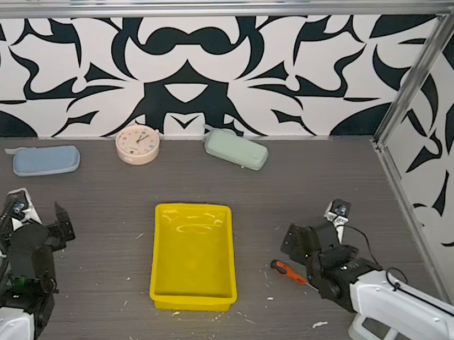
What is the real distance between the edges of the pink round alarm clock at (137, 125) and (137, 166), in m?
0.131
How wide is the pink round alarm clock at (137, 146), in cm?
13.1
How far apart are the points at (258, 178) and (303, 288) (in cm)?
33.6
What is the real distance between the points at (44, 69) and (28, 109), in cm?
15.5
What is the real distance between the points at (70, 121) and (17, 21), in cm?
32.2
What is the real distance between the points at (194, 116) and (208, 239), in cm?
38.8
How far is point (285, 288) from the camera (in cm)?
94.2
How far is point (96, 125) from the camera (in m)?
1.244
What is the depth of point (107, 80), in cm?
112.0
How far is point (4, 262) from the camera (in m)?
0.645
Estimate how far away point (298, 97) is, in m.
1.179
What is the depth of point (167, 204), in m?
0.977
